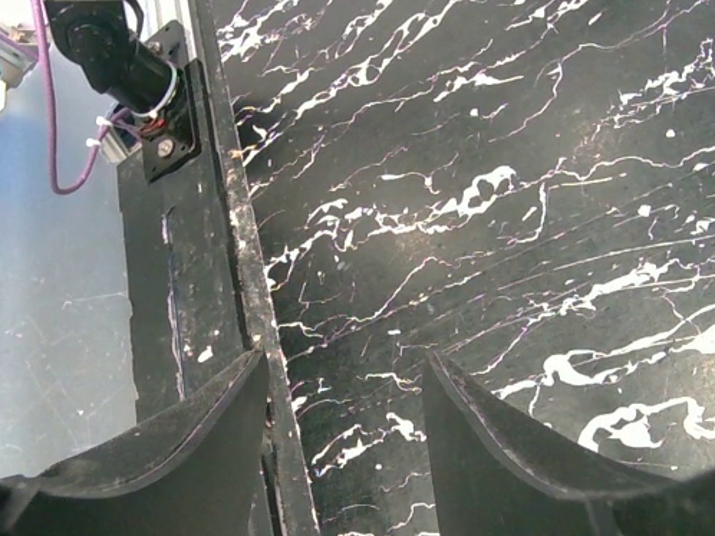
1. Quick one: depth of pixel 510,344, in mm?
The camera is 333 millimeters from pixel 510,344.
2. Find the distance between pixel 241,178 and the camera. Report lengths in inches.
Close to 20.3 inches.
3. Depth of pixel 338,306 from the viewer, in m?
Maybe 0.403 meters.
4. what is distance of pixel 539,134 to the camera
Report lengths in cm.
36.9 centimeters from the camera.
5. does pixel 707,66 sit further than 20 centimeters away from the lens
Yes.
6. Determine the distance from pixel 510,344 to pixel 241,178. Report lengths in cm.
Looks like 29.6 centimeters.
